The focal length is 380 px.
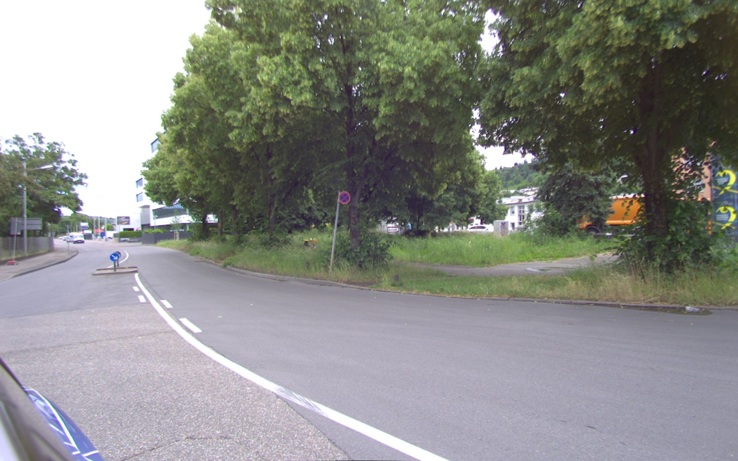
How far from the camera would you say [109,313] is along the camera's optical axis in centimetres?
838

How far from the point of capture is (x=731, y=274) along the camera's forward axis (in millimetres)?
8496

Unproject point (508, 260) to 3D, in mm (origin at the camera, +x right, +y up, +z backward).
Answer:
(7130, -1502, -18837)

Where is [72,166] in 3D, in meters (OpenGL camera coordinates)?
(-39.25, 8.15, -51.73)

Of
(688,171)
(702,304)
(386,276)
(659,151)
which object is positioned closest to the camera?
(702,304)

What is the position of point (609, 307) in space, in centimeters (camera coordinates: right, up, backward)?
(511, -158, -795)

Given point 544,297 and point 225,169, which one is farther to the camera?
point 225,169

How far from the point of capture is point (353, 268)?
45.3ft

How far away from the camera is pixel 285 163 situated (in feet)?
56.2

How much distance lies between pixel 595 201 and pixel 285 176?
60.1 ft

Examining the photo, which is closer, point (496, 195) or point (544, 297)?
point (544, 297)

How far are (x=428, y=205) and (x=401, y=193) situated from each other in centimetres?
1149

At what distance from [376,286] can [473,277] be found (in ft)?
12.5

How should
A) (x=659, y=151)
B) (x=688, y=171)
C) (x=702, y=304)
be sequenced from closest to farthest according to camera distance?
1. (x=702, y=304)
2. (x=659, y=151)
3. (x=688, y=171)

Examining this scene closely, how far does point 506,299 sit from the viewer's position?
9010mm

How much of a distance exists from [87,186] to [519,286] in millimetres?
61280

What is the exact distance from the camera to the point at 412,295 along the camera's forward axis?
10379mm

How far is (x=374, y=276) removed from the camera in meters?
13.1

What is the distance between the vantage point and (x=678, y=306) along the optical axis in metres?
7.67

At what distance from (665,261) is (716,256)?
147cm

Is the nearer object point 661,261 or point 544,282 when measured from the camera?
point 661,261

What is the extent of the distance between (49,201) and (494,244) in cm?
5078

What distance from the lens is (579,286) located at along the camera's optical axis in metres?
8.77
